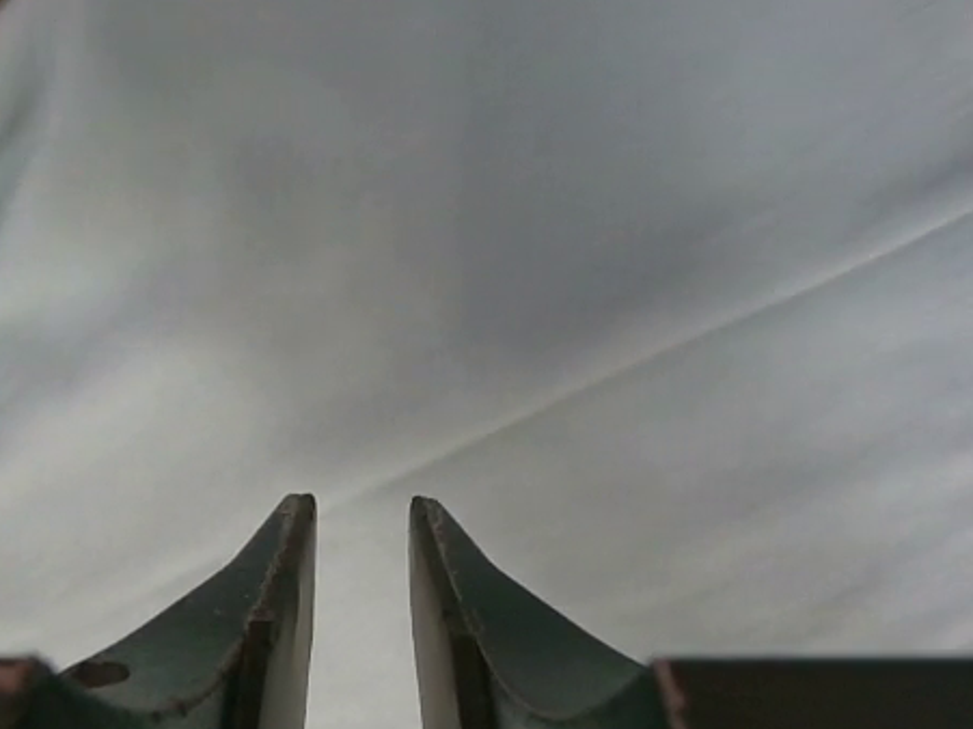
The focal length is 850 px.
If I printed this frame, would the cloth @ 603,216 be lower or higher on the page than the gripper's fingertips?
In the frame, the cloth @ 603,216 appears higher than the gripper's fingertips.
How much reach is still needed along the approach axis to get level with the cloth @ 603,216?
Roughly 4.5 centimetres.
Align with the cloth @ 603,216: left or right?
Right, as far as I can tell.
